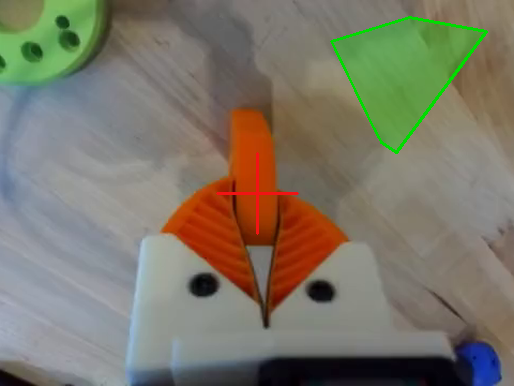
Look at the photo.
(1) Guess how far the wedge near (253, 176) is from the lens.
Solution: 184 mm
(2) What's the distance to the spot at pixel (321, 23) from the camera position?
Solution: 229 mm
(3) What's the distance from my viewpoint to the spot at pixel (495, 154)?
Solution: 288 mm
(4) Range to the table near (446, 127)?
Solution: 272 mm
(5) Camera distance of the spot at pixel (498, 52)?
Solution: 254 mm
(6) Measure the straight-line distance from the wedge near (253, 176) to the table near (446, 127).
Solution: 165 mm
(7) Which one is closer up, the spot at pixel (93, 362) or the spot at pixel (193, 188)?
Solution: The spot at pixel (193, 188)
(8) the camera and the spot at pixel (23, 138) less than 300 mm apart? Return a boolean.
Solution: True
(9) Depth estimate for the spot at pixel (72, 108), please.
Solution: 228 mm
